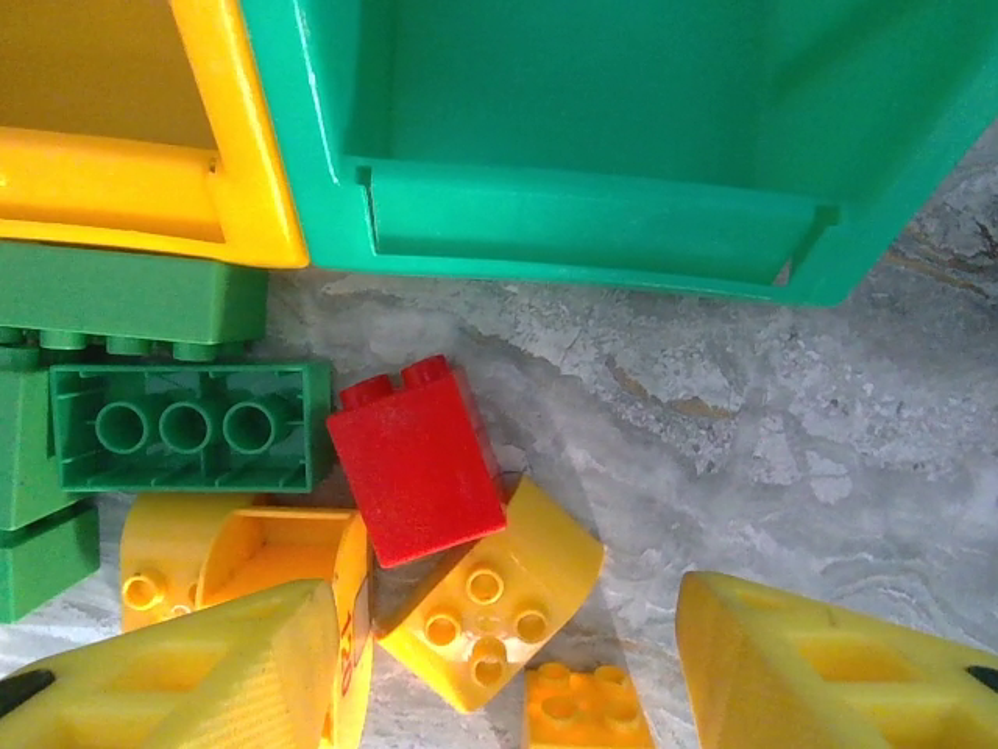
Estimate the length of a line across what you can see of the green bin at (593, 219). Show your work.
Physical size ≈ 12.0 cm
Edge pixels: (281, 152), (964, 152)
Apparent size = 964 − 281 = 683 px
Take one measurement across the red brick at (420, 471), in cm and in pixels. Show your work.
Physical size ≈ 4.4 cm
Edge pixels: (387, 375), (448, 548)
Apparent size = √((448 − 387)² + (548 − 375)²) = 183 px
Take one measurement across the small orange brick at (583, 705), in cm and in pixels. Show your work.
Physical size ≈ 3.1 cm
Edge pixels: (524, 705), (641, 705)
Apparent size = 641 − 524 = 117 px
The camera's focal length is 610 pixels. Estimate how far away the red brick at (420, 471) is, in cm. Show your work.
Depth = focal length × physical size / apparent size = 610 × 4.4 / 183 = 14.7 cm
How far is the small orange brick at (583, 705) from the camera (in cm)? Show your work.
Depth = focal length × physical size / apparent size = 610 × 3.1 / 117 = 16.2 cm
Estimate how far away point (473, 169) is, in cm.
12.0
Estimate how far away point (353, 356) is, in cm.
17.0
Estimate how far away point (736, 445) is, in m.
0.172
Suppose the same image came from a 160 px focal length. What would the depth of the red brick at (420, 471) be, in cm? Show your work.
Depth = focal length × physical size / apparent size = 160 × 4.4 / 183 = 3.8 cm
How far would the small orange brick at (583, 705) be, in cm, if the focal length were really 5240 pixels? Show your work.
Depth = focal length × physical size / apparent size = 5240 × 3.1 / 117 = 138.8 cm
